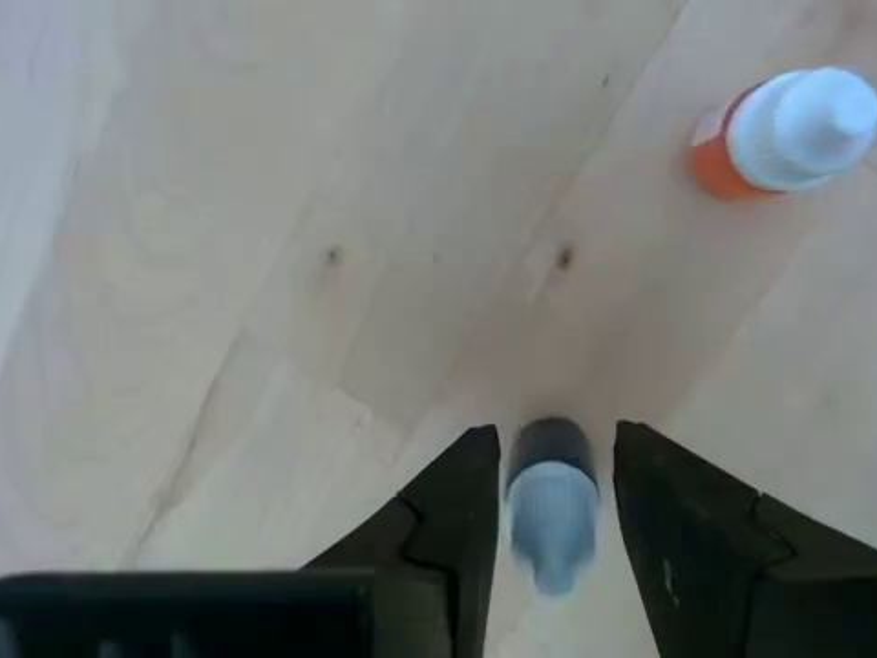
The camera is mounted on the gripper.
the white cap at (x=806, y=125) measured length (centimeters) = 2.3
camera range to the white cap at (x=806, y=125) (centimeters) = 7.9
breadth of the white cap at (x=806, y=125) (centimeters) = 1.6
